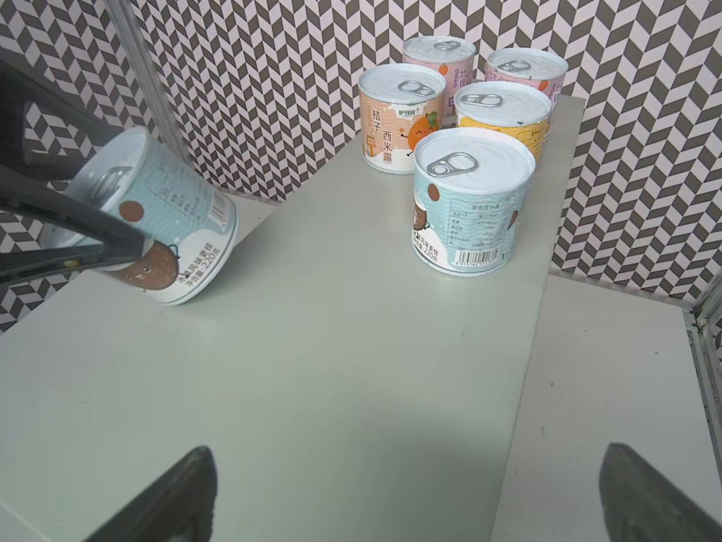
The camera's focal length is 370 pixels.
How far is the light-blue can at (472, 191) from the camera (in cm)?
23.8
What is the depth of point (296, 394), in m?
0.192
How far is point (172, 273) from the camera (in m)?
0.211
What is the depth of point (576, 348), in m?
0.622
